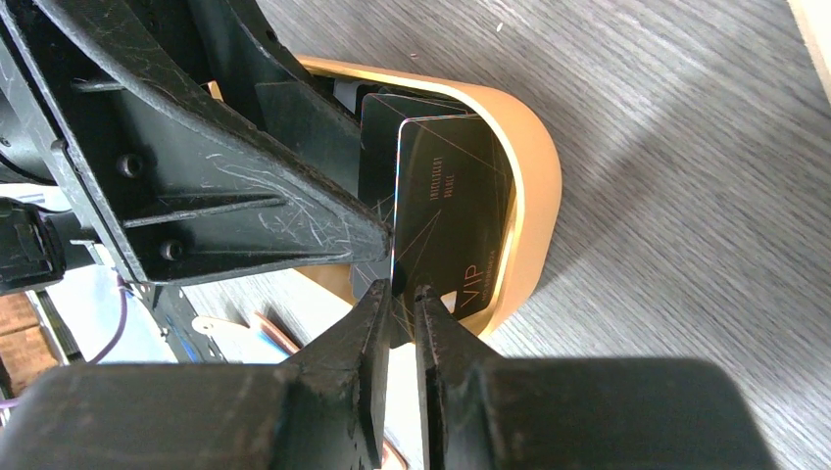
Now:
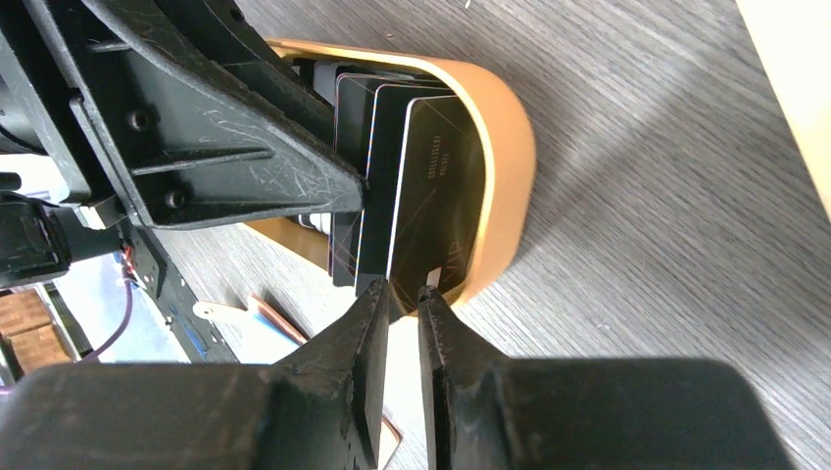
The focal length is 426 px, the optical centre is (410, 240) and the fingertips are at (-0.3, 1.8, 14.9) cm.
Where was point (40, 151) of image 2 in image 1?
[45, 181]
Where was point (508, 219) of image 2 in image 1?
[534, 250]
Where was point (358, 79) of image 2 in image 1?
[383, 98]
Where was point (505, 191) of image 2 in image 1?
[533, 222]
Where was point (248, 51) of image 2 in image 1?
[283, 70]
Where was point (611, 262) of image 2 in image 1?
[645, 300]
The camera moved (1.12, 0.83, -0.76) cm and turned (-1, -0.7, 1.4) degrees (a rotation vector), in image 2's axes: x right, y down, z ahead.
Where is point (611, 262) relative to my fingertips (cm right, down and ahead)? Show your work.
In image 1: (645, 300)
Lens distortion: small
Without the rotation = (645, 300) rotated by (1, 0.7, -1.4) degrees = (653, 287)
Disparity in x = 653 − 611 = 42 px
Pixels from centre = 653 − 410 = 243 px
Depth = (focal length × move right − pixels from centre × move ahead) / disparity = (426 × 1.12 − 243 × (-0.76)) / 42 = (477.12 − (-184.68)) / 42 = 661.8 / 42 = 15.8 cm
Right of the camera = (x − centre x) × depth / focal length = (611 − 410) × 15.8 / 426 = 7.5 cm
Down from the camera = (y − centre y) × depth / focal length = (262 − 240) × 15.8 / 426 = 0.8 cm
From the fingertips = (right, down, depth) − fingertips = (7.5, 0.8, 15.8) − (-0.3, 1.8, 14.9) = (7.8, -1.0, 0.9) cm
Would closing now pinch that exact spot? no
